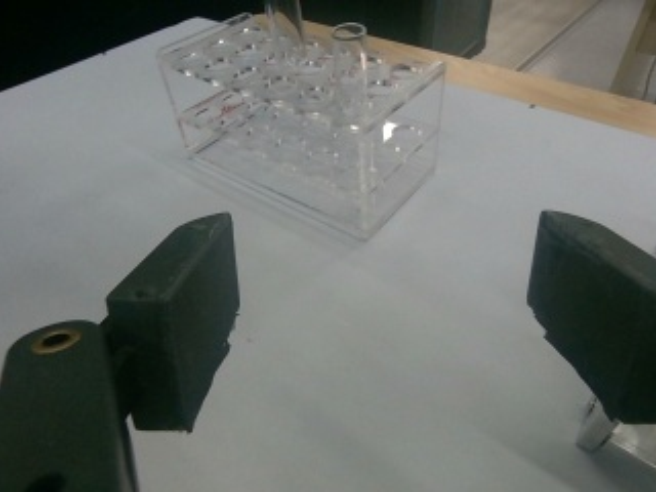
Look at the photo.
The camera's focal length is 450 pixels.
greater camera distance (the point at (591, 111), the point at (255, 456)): the point at (591, 111)
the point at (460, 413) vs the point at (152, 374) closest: the point at (152, 374)
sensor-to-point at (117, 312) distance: 7.1 cm
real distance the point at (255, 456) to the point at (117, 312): 12.3 cm
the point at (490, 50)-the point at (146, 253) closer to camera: the point at (146, 253)
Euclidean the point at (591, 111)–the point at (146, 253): 37.2 cm
